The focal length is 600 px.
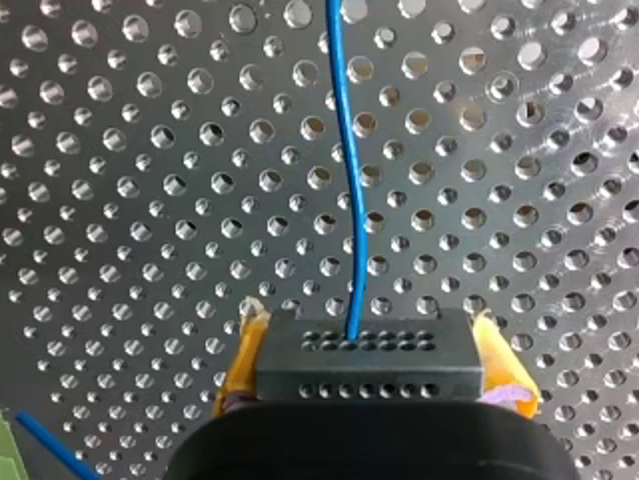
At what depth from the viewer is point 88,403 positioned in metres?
0.313

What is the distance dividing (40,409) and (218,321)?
118mm

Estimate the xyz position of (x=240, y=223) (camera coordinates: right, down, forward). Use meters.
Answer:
(-0.033, -0.007, 0.253)

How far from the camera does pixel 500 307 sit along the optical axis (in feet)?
0.824

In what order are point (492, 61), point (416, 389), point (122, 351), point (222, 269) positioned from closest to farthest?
1. point (416, 389)
2. point (492, 61)
3. point (222, 269)
4. point (122, 351)

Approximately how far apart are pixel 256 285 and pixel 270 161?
58 mm

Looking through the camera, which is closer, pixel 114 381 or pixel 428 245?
pixel 428 245

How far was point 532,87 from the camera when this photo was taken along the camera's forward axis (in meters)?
0.211

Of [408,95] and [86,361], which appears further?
[86,361]

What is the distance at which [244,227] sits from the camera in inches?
9.99

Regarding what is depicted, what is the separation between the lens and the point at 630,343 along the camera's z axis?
0.818 ft

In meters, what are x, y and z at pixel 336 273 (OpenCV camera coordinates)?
(0.007, 0.014, 0.257)

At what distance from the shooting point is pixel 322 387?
0.342 feet

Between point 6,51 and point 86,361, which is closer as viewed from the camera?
point 6,51

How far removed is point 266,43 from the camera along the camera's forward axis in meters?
0.219

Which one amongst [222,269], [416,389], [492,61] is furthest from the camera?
[222,269]

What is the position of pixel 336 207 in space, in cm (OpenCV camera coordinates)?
(0.7, -1.3, 24.3)

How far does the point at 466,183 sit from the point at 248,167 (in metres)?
0.086

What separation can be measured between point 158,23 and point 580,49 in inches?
5.83

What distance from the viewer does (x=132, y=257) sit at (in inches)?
10.64

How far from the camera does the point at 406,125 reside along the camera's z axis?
0.224 m

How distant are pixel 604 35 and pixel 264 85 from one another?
119 mm

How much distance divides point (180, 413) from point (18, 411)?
88mm
